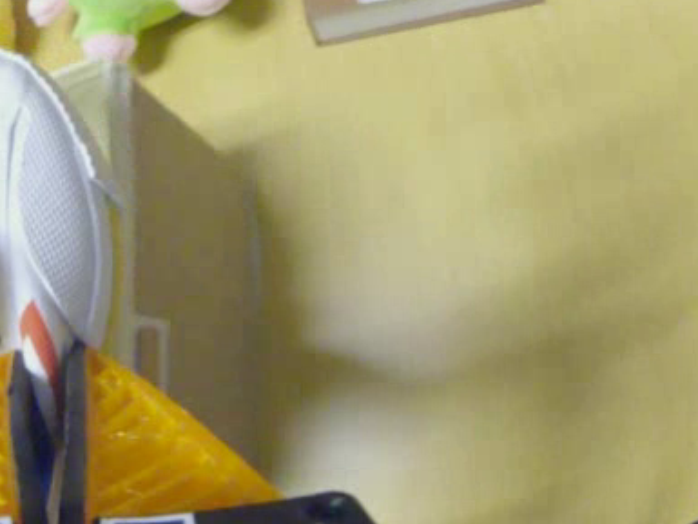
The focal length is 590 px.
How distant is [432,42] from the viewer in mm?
379

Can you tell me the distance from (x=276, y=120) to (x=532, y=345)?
23.9 centimetres

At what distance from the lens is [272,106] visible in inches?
15.52

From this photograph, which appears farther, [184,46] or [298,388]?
[184,46]

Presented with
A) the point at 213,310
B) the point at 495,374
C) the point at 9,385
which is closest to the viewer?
the point at 9,385

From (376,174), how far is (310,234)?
58 mm

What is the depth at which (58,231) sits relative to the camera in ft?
0.437

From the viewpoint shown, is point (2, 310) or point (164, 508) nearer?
point (164, 508)

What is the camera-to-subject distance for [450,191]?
364 millimetres

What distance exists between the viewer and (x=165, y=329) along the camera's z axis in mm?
231

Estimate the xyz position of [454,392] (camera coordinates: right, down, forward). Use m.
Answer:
(0.069, 0.088, 0.347)

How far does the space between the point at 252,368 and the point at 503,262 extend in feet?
0.529

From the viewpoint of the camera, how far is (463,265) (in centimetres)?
35.5

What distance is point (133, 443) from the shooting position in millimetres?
108

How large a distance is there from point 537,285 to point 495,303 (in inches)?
1.09

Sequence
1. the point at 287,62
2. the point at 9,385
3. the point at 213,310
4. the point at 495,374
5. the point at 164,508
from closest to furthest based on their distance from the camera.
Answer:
the point at 164,508 < the point at 9,385 < the point at 213,310 < the point at 495,374 < the point at 287,62

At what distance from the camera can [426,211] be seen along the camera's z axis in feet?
1.196

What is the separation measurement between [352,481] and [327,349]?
0.099 m

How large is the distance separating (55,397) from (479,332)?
10.60 inches

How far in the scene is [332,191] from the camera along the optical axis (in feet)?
1.241

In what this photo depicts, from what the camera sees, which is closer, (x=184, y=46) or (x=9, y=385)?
(x=9, y=385)

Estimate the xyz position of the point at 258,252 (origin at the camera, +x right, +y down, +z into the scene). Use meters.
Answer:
(-0.058, -0.007, 0.380)

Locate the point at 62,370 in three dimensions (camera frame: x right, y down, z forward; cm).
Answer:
(-6.3, 3.1, 12.5)
